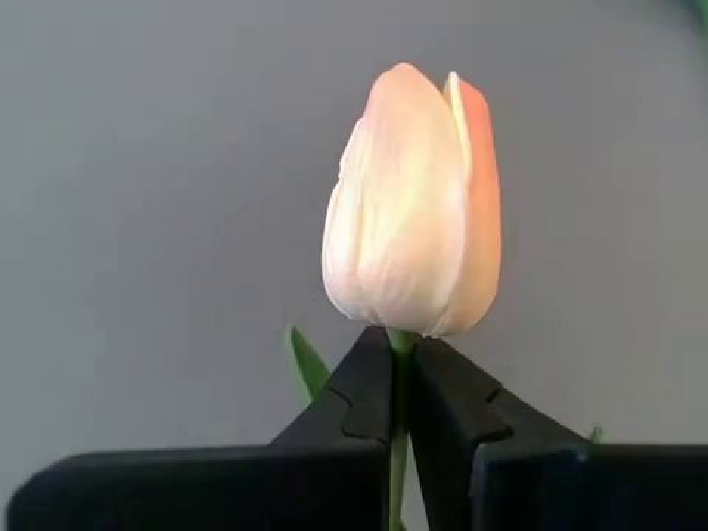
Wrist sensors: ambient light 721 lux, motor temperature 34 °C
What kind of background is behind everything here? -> A plain grey surface
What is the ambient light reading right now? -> The ambient light reading is 721 lux.
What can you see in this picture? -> A pale peach tulip with a green stem and leaf, and two black gripper jaws.
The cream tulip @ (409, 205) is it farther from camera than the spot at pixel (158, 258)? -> no
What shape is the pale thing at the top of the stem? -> Like an upright egg
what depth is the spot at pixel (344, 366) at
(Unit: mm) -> Estimated at 82 mm.
